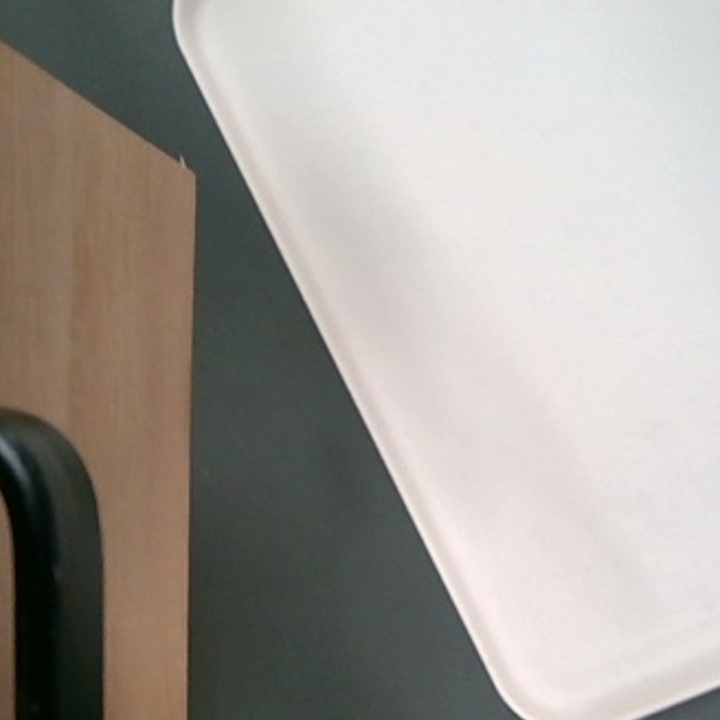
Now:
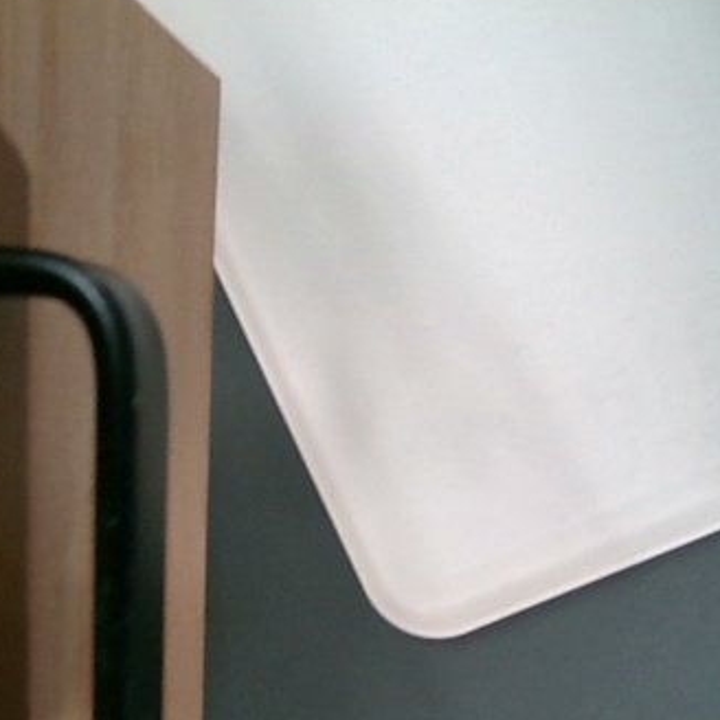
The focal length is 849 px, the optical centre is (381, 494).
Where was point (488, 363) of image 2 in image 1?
[625, 441]
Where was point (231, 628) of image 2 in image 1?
out of view
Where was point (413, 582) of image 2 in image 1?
[547, 675]
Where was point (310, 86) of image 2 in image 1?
[426, 157]
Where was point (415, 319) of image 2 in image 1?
[545, 396]
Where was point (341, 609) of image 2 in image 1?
[466, 704]
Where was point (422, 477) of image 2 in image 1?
[555, 563]
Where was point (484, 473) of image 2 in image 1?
[622, 557]
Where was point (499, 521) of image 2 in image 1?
[640, 609]
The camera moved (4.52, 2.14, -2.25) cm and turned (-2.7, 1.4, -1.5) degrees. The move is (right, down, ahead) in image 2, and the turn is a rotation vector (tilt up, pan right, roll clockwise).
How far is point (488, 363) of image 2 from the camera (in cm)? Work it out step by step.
Match in image 1: (625, 441)
Lens distortion: small
Corrected for the turn = (625, 441) rotated by (2.7, -1.4, 1.5) degrees = (605, 407)
Parallax in x = 605 - 488 = 117 px
Pixels from centre = 605 - 381 = 224 px
Depth = (focal length * move right - pixels from centre * move ahead) / parallax = (849 * 4.52 - 224 * (-2.25)) / 117 = (3837.48 - (-504)) / 117 = 4341.48 / 117 = 37.1 cm
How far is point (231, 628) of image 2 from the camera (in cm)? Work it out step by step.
Match in image 1: out of view, so can't triangulate
Depth by eye ≈ 41.8 cm
